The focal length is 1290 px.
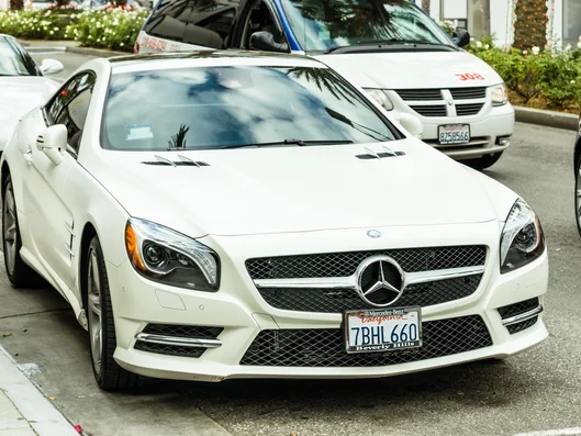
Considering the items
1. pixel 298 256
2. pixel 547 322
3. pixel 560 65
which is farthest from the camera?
pixel 560 65

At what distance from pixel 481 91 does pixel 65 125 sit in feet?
19.4

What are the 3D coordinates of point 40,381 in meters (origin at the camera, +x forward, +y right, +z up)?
(6.31, -1.23, -0.80)

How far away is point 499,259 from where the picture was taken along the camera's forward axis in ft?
18.8

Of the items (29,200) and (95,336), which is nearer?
(95,336)

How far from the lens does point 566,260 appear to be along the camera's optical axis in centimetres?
891

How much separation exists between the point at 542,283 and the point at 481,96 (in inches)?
259

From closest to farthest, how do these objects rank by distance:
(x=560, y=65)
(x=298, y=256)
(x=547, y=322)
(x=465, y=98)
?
(x=298, y=256) < (x=547, y=322) < (x=465, y=98) < (x=560, y=65)

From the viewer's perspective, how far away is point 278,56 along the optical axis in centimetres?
774

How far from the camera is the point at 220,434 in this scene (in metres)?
5.41

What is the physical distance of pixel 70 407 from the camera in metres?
5.84

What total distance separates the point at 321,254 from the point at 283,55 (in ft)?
8.74

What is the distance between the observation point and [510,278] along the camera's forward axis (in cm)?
575

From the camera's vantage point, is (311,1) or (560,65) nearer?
(311,1)

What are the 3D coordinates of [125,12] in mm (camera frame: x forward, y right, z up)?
(35483, -4533, 5651)

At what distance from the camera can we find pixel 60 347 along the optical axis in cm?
695

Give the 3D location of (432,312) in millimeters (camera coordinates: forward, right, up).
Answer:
(5541, 608, -406)

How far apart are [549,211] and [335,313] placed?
5.77 m

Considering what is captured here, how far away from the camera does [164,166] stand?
6.29 metres

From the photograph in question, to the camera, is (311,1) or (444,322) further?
(311,1)

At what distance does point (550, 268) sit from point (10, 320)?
11.8 feet

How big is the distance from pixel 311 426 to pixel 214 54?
2.88 m

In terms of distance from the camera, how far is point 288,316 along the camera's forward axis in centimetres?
540
